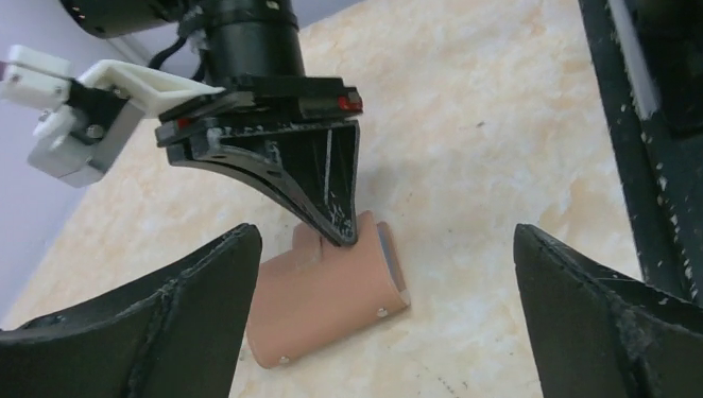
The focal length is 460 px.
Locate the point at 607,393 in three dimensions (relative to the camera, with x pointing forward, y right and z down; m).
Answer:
(0.085, 0.049, 0.037)

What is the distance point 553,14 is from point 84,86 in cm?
34.8

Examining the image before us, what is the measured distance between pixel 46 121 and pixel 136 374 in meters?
0.151

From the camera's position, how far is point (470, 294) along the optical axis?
270 mm

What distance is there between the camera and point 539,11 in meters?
0.380

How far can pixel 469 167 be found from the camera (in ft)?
1.065

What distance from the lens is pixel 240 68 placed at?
0.245m

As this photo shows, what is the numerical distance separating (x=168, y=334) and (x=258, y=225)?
33.9 cm

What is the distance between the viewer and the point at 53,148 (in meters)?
0.191

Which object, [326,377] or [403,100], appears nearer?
[326,377]

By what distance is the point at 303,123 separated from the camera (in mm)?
258

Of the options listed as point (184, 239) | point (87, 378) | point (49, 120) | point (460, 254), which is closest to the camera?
point (87, 378)

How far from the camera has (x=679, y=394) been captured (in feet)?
0.209

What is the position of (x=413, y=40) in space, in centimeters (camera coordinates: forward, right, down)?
(46.2, 6.4, -16.3)

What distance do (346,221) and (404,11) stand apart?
0.318 meters

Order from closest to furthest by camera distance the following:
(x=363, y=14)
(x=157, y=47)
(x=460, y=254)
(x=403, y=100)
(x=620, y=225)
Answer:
(x=620, y=225), (x=460, y=254), (x=403, y=100), (x=363, y=14), (x=157, y=47)

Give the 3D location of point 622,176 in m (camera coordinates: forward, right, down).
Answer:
(0.257, 0.159, -0.013)

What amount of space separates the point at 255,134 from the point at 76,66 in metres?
0.668

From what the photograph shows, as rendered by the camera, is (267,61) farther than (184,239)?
No

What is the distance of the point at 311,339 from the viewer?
0.296 m

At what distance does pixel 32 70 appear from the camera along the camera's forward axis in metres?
0.182

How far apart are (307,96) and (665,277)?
0.673 feet

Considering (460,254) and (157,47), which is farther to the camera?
(157,47)
